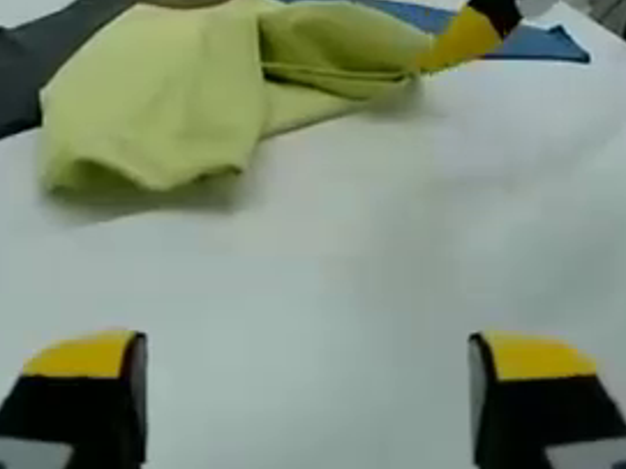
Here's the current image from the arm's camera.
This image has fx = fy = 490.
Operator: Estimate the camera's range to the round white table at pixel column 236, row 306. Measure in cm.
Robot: approximately 22.3 cm
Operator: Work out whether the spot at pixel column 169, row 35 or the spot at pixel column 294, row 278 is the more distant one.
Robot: the spot at pixel column 169, row 35
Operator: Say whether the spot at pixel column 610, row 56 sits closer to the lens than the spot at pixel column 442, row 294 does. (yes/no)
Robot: no
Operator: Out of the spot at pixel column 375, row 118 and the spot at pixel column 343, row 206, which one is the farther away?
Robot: the spot at pixel column 375, row 118
